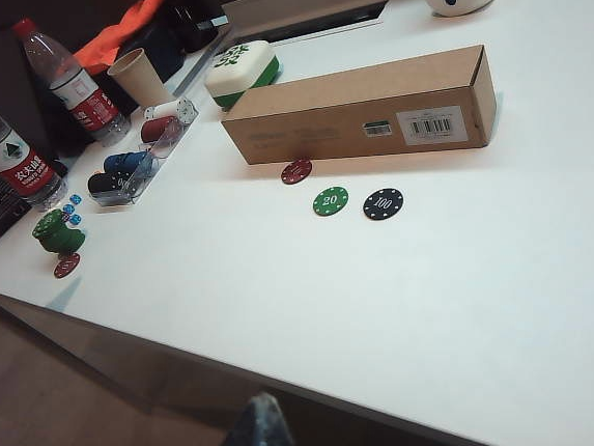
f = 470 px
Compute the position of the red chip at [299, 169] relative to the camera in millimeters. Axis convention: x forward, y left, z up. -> [538, 9, 58]
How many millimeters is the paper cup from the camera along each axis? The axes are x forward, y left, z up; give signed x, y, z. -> [802, 297, 253]
